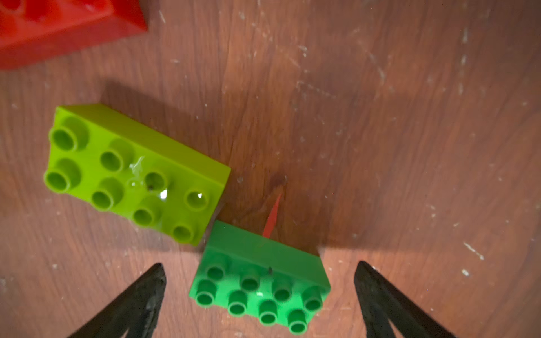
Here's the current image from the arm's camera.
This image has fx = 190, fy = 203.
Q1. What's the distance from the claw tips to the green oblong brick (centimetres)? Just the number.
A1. 0.8

